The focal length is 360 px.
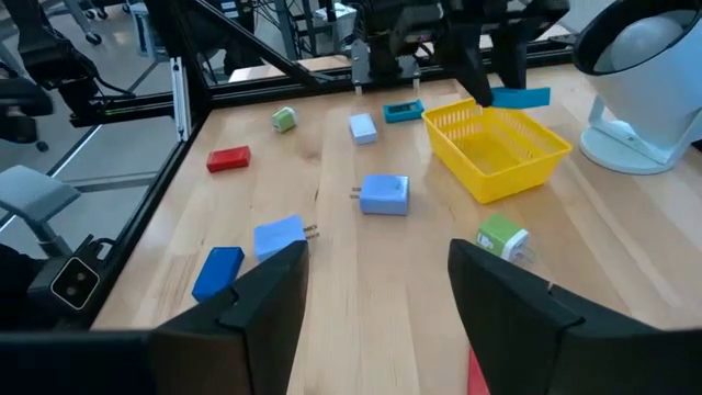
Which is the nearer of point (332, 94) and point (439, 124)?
point (439, 124)

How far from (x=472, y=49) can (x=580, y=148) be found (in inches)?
9.36

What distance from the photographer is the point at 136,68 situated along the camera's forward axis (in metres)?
3.33

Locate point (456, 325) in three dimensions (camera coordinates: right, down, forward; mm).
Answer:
(95, 115, 315)

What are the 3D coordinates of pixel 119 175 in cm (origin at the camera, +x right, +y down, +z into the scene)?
(-138.1, -12.6, 211.3)

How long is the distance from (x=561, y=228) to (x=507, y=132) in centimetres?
15.6

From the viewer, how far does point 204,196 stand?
0.50 metres

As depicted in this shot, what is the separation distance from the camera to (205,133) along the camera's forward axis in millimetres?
639

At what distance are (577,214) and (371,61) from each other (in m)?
0.45

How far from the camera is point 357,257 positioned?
1.268 feet

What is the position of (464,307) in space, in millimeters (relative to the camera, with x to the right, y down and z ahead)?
(31, 30, 95)

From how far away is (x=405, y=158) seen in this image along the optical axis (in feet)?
1.65

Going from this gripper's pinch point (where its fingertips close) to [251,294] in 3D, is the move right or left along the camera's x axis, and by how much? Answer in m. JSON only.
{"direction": "left", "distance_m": 0.030}

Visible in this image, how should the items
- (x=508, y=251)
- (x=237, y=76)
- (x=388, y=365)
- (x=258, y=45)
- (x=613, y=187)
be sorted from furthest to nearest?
(x=237, y=76)
(x=258, y=45)
(x=613, y=187)
(x=508, y=251)
(x=388, y=365)

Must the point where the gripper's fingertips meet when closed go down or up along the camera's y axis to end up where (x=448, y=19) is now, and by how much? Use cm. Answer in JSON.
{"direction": "up", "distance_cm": 18.2}

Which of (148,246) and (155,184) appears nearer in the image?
(148,246)

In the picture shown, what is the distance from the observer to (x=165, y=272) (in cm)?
40.8

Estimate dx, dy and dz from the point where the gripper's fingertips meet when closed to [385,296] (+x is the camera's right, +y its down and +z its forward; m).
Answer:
(0.024, 0.079, 0.237)

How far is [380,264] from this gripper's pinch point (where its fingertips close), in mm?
272

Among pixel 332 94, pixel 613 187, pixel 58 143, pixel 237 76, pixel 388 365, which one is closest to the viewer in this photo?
pixel 388 365

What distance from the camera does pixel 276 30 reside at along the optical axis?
79.36 inches

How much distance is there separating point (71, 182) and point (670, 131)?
2.68 m

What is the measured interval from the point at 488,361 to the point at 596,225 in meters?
0.37

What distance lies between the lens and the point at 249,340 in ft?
0.20

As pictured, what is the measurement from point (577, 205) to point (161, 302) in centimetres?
46.8

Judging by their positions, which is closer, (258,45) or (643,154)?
(643,154)

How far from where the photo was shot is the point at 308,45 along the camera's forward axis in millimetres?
2953
